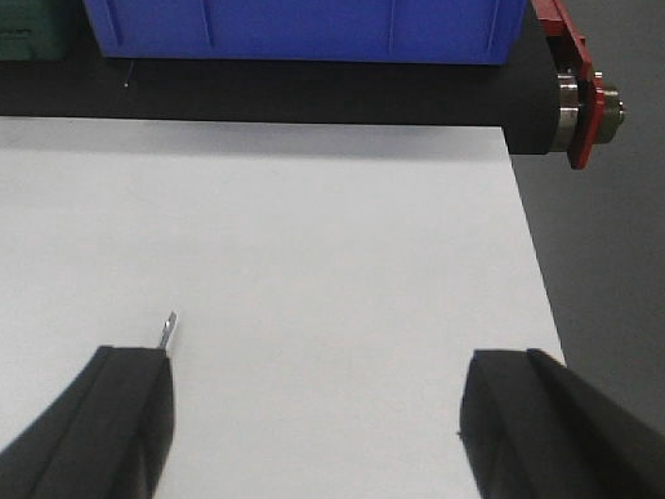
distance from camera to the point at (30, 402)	17 in
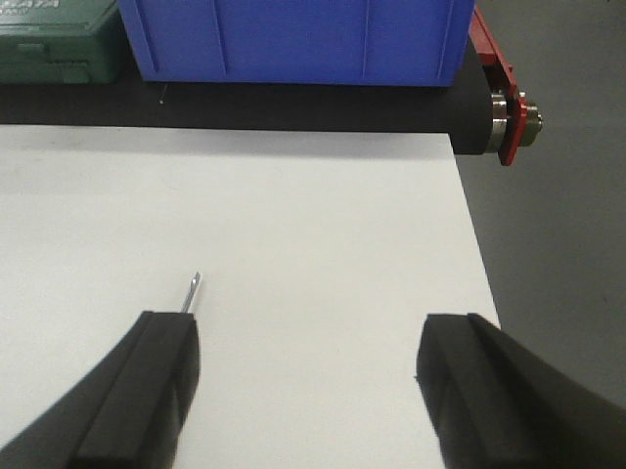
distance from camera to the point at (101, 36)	26 in
